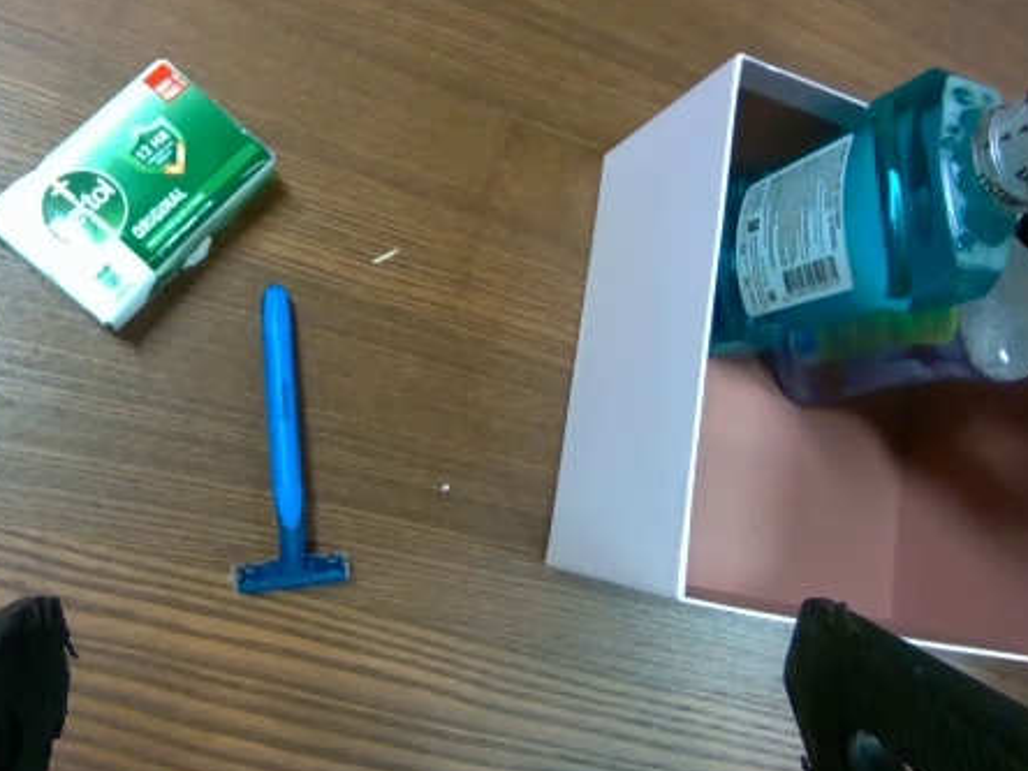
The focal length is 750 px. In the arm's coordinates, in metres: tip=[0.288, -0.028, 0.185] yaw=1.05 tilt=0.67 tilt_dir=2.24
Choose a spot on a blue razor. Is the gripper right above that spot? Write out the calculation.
Blue razor: at (304, 568)
Spot straight below the gripper: (279, 538)
Error right in the image: about 0.010 m
Error up in the image: about -0.011 m
Image right, in the arm's axes = (cos(yaw), sin(yaw)) = (cos(1.05), sin(1.05)) = (0.498, 0.867)
Image up, in the arm's axes = (-sin(yaw), cos(yaw)) = (-0.867, 0.498)
Move = error right * image right + error up * image up = 0.010 * (0.498, 0.867) + (-0.011) * (-0.867, 0.498) = (0.015, 0.003) m
New position = tip + move = (0.288, -0.028) + (0.015, 0.003) = (0.303, -0.025) m
Length of the move = sqrt(0.015^2 + 0.003^2) = 0.015 m
Lined up (within 0.02 m)? 0.015 < 0.02, so yes
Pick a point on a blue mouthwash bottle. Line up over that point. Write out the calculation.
Blue mouthwash bottle: at (864, 230)
Spot straight below the gripper: (279, 538)
Error right in the image: about 0.185 m
Error up in the image: about 0.108 m
Image right, in the arm's axes = (cos(yaw), sin(yaw)) = (cos(1.05), sin(1.05)) = (0.498, 0.867)
Image up, in the arm's axes = (-sin(yaw), cos(yaw)) = (-0.867, 0.498)
Move = error right * image right + error up * image up = 0.185 * (0.498, 0.867) + 0.108 * (-0.867, 0.498) = (-0.002, 0.214) m
New position = tip + move = (0.288, -0.028) + (-0.002, 0.214) = (0.286, 0.186) m
Length of the move = sqrt((-0.002)^2 + 0.214^2) = 0.214 m
Lined up before the move (within 0.02 m)? 0.214 >= 0.02, so no
